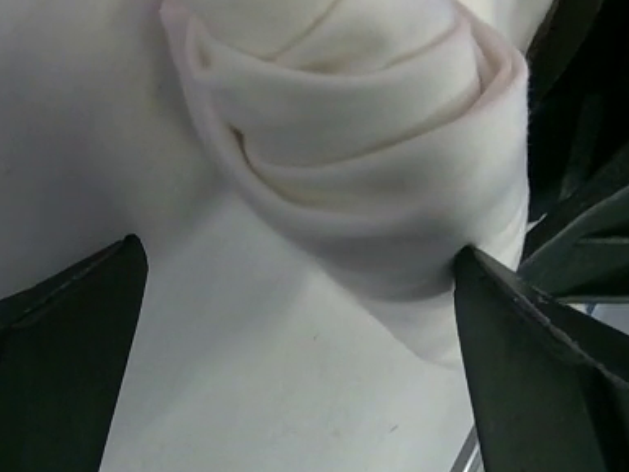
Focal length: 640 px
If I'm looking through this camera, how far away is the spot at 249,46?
Around 113 millimetres
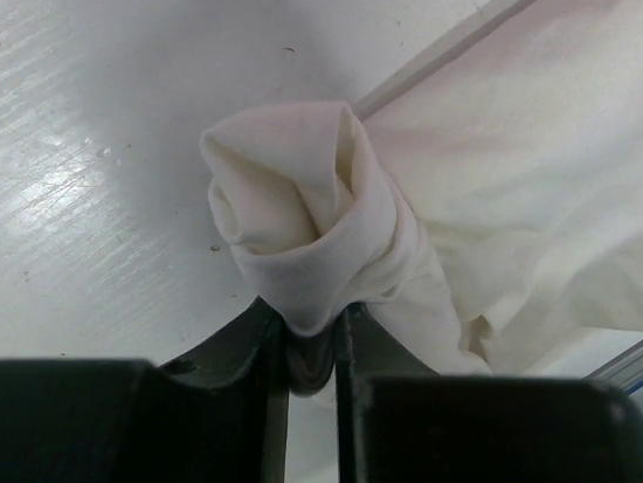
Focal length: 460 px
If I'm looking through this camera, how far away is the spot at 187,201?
Around 134 millimetres
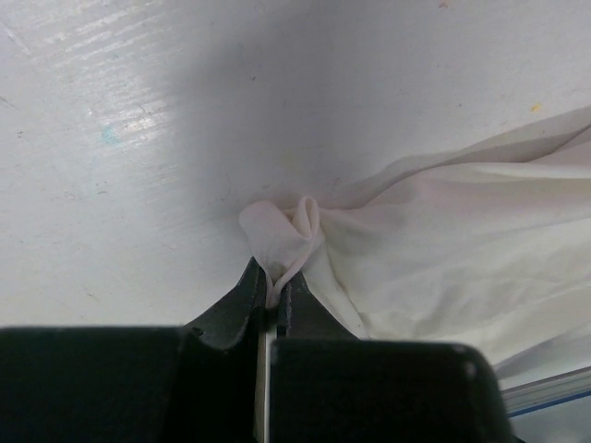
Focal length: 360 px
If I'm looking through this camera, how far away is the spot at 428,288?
Around 188 millimetres
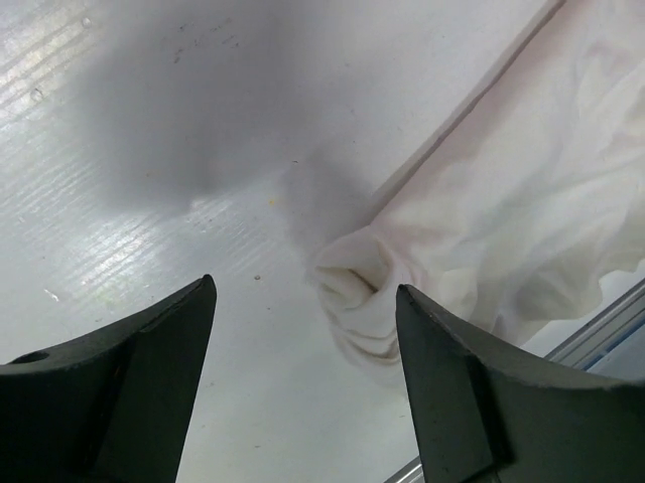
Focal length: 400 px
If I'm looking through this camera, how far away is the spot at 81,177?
Around 154 millimetres
